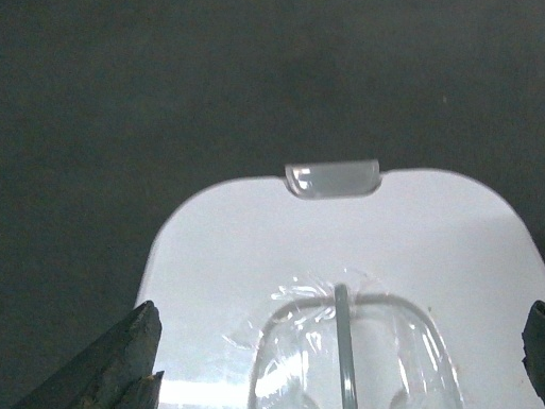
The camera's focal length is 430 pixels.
Question: The spot at x=43, y=197 vs the spot at x=426, y=305: is the first one nearer the camera?
a. Yes
b. No
Answer: b

Question: Okay, the spot at x=199, y=397 versus the spot at x=391, y=233: which one's closer to the camera?
a. the spot at x=391, y=233
b. the spot at x=199, y=397
Answer: b

Question: hey which is further back, the spot at x=321, y=20 or the spot at x=342, y=69
a. the spot at x=321, y=20
b. the spot at x=342, y=69
Answer: a

Question: Distance from the spot at x=43, y=197 to the spot at x=321, y=20?
a. 20.5 centimetres
b. 34.5 centimetres
Answer: b

Question: Less than 8 centimetres between the lens and the spot at x=292, y=313?
a. No
b. Yes
Answer: a

